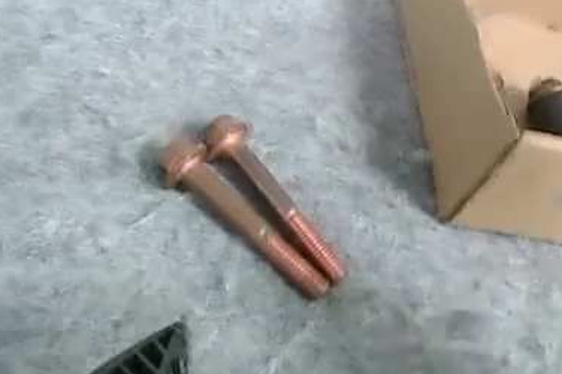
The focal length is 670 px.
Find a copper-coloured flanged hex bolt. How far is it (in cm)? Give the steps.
Location: (181, 156)
Opposite edges: (167, 145), (295, 285)
Size in the image = sqrt((295 - 167)^2 + (285 - 145)^2) = 190 px
Actual size ≈ 6.8 cm
Distance = focal length * actual size / size in the image = 670 * 6.8 / 190 = 24.0 cm
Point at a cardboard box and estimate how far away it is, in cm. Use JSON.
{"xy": [520, 2], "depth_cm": 36.3}
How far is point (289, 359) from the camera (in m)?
0.221
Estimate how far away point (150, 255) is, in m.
0.231
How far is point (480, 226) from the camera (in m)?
0.273
